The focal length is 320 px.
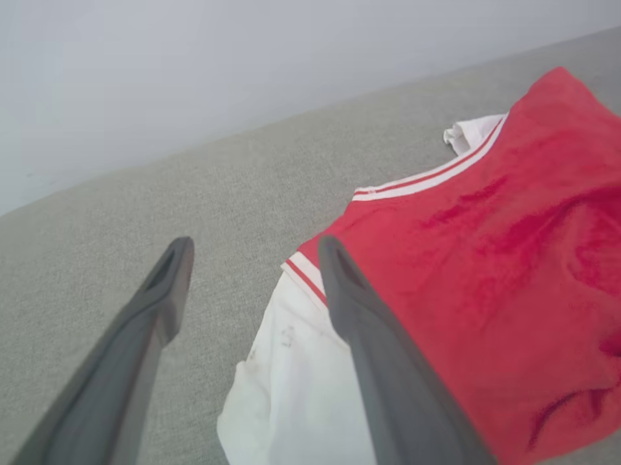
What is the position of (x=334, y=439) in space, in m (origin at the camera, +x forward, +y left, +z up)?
(0.174, -0.012, -0.111)

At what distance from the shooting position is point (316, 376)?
190 millimetres

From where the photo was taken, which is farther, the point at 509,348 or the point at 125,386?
the point at 509,348

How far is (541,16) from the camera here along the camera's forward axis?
24.76 inches

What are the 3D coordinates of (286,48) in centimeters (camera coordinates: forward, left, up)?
(50.0, 3.8, 30.0)

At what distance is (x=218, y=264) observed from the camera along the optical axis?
0.25 meters

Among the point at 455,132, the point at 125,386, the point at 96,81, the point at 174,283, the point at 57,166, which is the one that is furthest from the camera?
the point at 57,166

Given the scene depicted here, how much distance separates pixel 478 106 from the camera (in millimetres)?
357

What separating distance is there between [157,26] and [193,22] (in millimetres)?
52

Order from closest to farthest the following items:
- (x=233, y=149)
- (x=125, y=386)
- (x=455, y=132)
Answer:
(x=125, y=386), (x=455, y=132), (x=233, y=149)

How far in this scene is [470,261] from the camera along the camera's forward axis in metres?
0.20

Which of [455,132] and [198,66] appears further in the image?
[198,66]

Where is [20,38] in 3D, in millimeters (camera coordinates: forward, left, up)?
(354, 386, 262)

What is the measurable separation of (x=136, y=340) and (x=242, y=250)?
190 mm

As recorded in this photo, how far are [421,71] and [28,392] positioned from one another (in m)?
0.73

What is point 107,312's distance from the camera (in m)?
0.23

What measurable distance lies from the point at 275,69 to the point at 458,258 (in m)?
0.45

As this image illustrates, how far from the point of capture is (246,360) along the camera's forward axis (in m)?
0.20

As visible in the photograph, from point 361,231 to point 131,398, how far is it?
206 mm

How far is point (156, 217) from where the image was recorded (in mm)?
289

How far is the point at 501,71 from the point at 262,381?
0.46 meters

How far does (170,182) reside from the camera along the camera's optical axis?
0.33 m

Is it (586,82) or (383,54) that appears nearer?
(586,82)
